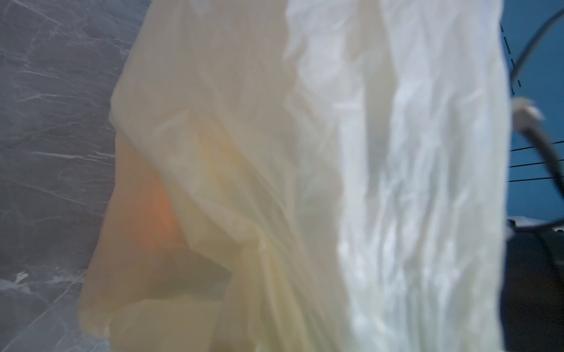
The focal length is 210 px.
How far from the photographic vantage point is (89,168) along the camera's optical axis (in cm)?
18.4

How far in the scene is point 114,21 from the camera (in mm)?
208

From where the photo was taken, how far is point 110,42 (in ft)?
0.669

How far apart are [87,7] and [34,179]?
163 mm

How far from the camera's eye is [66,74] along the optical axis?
18.4 cm

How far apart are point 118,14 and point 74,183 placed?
168 mm

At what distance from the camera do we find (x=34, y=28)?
0.578 ft

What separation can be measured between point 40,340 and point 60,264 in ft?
0.172

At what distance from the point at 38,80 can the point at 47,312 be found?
18.2cm

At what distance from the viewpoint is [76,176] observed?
179mm

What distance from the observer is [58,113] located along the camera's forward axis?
0.178 metres

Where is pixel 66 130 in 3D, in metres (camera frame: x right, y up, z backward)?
(-0.192, 0.038, -0.179)

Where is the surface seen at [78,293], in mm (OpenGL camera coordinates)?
(-172, -93, -171)

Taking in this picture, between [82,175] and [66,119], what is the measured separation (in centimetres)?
4.9

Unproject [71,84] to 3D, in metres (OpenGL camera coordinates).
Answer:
(-0.194, 0.079, -0.184)

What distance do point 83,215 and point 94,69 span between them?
130mm

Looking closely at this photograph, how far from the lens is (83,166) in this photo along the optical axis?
0.182 metres

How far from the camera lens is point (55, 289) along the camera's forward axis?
0.539ft
